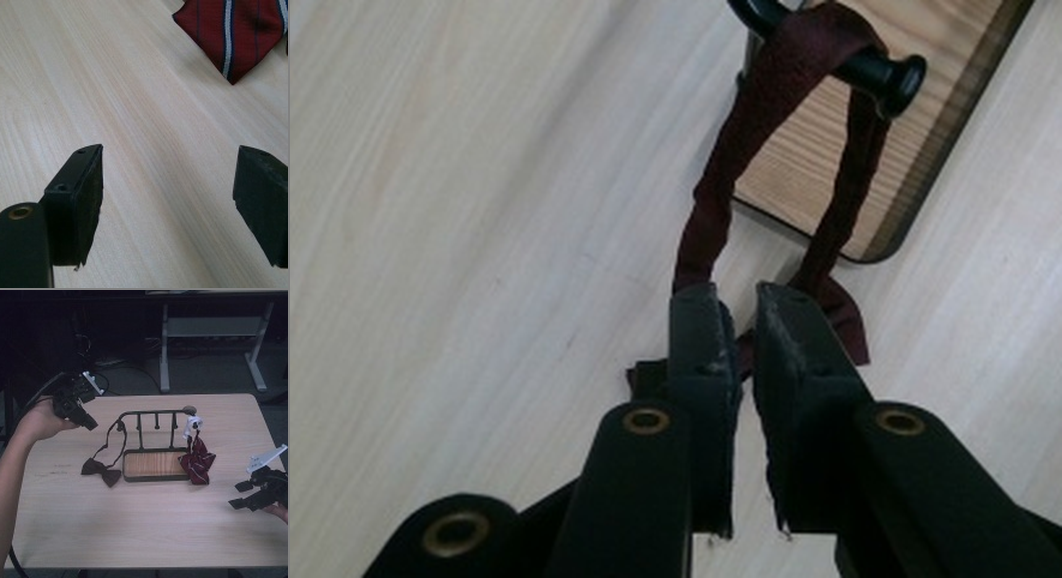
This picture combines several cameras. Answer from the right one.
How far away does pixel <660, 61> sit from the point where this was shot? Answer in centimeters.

Looks like 31.1 centimeters.

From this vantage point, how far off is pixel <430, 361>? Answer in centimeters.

I'd estimate 31.5 centimeters.

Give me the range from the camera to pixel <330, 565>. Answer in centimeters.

That's 31.7 centimeters.

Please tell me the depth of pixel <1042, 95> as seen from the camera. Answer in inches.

Approximately 11.4 inches.

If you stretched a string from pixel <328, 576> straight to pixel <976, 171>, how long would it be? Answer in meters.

Around 0.416 meters.

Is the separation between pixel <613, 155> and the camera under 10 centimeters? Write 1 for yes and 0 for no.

0

